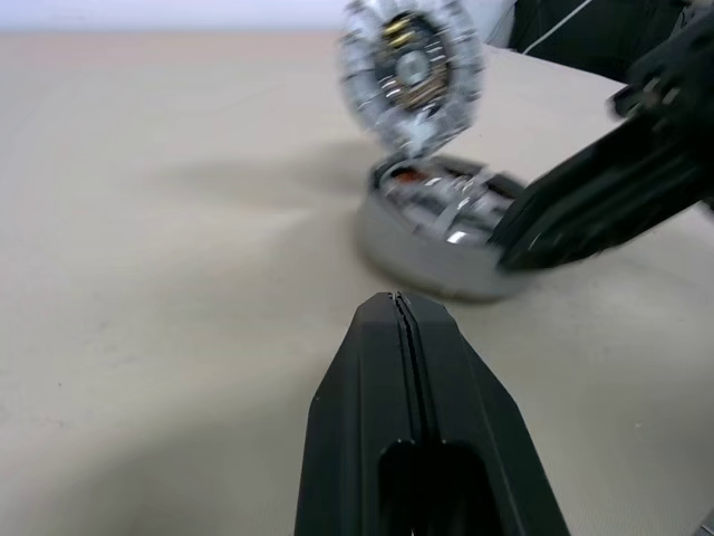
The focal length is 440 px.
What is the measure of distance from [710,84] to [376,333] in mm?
135

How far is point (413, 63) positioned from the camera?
0.20 metres

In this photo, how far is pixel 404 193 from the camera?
21.0 centimetres

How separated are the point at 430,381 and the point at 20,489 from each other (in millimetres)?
126

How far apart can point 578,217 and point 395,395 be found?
0.12 metres

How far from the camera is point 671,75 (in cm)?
14.0

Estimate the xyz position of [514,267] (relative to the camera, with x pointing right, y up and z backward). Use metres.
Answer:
(0.066, 0.001, -0.184)

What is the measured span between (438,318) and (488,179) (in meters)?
0.17

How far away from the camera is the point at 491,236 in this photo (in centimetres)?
19.2

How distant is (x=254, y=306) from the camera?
0.19m

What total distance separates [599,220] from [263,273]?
140mm

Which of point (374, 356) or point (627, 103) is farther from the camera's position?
point (627, 103)

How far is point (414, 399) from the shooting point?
0.06 m

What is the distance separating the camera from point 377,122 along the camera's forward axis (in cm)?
20.8

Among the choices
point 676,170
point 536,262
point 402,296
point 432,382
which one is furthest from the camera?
point 536,262

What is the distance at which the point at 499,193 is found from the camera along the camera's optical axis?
219 mm

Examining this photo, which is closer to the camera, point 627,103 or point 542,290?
point 627,103

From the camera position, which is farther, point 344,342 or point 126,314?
point 126,314

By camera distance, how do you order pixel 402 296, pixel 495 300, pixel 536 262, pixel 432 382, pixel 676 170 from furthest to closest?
pixel 495 300, pixel 536 262, pixel 676 170, pixel 402 296, pixel 432 382

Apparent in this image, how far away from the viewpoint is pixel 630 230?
0.15 metres

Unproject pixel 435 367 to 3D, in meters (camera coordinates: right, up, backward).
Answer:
(0.012, -0.015, -0.067)

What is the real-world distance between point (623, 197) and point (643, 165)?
1.2 cm

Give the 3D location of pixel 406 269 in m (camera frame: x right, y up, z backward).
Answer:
(0.023, 0.000, -0.203)
